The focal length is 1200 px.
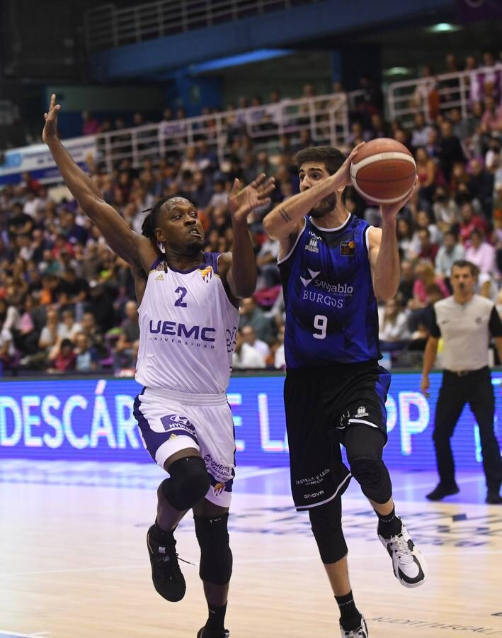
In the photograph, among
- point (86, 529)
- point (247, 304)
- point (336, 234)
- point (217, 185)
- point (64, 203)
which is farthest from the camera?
point (64, 203)

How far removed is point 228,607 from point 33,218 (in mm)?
20851

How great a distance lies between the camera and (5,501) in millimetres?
12336

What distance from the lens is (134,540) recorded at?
952 cm

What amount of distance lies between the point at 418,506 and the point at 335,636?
4582 millimetres

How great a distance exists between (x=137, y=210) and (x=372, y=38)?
7521mm

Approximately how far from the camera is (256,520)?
1024cm

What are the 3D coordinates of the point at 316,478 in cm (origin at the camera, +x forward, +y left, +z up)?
(577, -32, -77)

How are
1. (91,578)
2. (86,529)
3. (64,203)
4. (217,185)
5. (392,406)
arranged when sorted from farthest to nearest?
1. (64,203)
2. (217,185)
3. (392,406)
4. (86,529)
5. (91,578)

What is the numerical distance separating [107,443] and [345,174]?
10704mm

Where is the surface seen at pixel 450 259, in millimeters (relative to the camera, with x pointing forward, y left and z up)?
(15773, -2633, 780)

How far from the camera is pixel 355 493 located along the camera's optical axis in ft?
38.4

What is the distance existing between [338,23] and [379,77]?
2537 millimetres

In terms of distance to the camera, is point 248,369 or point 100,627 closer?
point 100,627

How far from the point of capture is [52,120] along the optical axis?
612cm

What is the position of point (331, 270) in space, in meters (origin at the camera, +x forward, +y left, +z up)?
(5.76, -0.39, 0.23)

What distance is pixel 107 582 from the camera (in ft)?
25.6

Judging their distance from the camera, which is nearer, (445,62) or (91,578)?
(91,578)

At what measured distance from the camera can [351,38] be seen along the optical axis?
87.2 ft

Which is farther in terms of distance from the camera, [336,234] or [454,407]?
[454,407]

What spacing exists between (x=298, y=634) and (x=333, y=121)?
16523mm

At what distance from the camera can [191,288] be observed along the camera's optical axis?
19.1 ft

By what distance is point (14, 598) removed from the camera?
7.32 m
